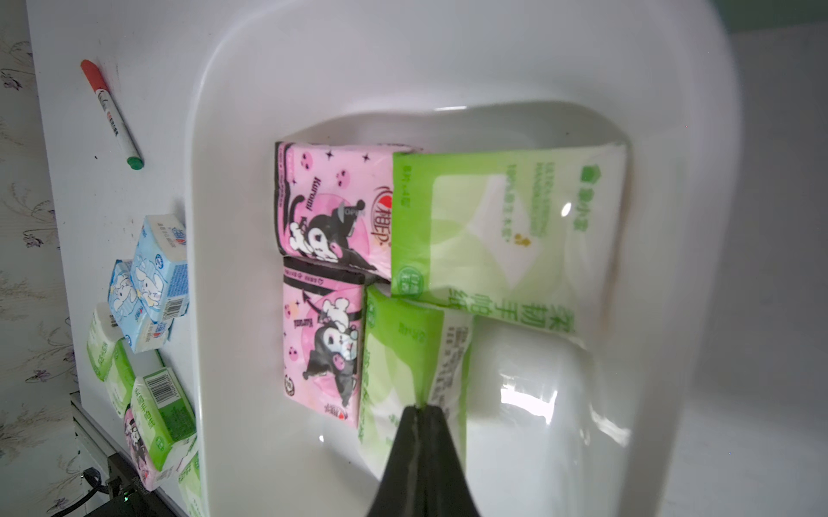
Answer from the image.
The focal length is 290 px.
Q: I'm curious how wide the green packet seen at column 504, row 223 is. In mm, please. Number only.
A: 68
Q: Say which is nearer to the lens: the pink packet seen at column 334, row 184 or the green-and-white pocket tissue packet seen at column 165, row 417.
A: pink packet
Q: How far is the green packet seen at column 504, row 223 located from the green-and-white pocket tissue packet seen at column 165, row 417, in mm? Number only.
A: 353
